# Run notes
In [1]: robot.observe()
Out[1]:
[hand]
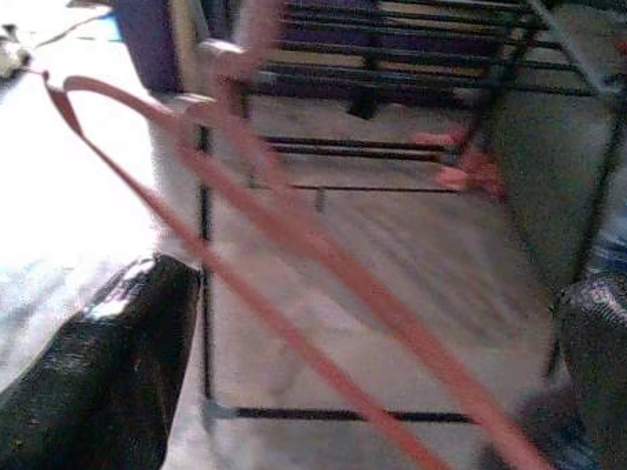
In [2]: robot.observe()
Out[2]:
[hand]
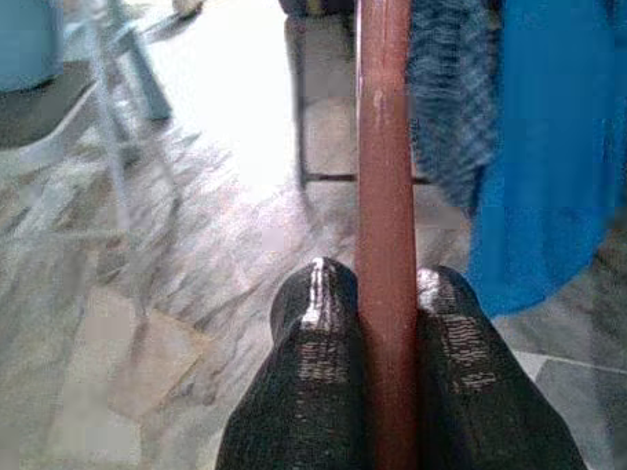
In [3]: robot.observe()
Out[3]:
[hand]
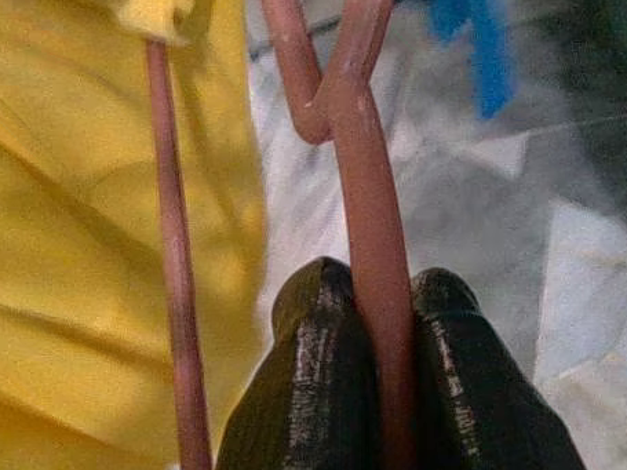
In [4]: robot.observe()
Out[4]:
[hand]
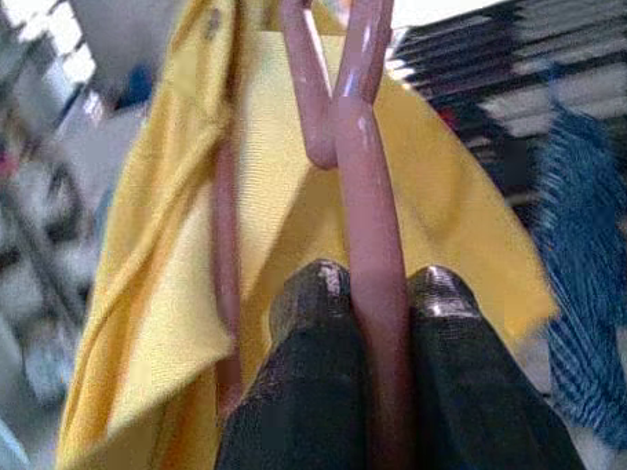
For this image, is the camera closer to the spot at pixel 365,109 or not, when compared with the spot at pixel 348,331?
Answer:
No.
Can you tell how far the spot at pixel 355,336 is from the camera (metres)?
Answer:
It's 0.071 metres away.
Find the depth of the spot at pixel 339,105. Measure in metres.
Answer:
0.103 metres from the camera.
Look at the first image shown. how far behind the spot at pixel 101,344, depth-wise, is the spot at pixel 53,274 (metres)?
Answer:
The gap is 1.022 metres.
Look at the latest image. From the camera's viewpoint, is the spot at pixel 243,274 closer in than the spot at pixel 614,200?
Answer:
Yes.
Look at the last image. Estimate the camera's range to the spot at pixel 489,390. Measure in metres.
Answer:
Around 0.062 metres.
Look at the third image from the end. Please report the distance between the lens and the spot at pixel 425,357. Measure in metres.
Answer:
0.071 metres or so.
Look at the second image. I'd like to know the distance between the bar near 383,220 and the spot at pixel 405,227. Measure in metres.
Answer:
Around 0.004 metres, point to point.
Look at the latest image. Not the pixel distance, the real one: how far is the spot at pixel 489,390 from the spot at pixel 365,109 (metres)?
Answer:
Just about 0.057 metres.
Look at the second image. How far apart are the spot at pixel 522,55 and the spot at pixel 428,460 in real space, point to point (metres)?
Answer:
The distance is about 0.576 metres.
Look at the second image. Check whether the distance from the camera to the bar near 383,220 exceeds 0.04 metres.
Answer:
Yes.
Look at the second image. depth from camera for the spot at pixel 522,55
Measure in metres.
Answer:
0.564 metres or so.
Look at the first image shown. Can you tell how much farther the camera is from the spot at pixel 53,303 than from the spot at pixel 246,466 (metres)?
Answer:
Close to 0.200 metres.
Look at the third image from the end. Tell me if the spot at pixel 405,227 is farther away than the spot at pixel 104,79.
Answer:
No.
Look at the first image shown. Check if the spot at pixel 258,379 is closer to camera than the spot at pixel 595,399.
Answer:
No.
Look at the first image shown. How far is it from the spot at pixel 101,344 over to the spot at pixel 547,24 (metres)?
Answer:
It's about 0.920 metres.
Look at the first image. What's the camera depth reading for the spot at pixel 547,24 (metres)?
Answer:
Its depth is about 0.840 metres.
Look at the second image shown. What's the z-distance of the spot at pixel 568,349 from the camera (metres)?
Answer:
Depth: 0.919 metres.
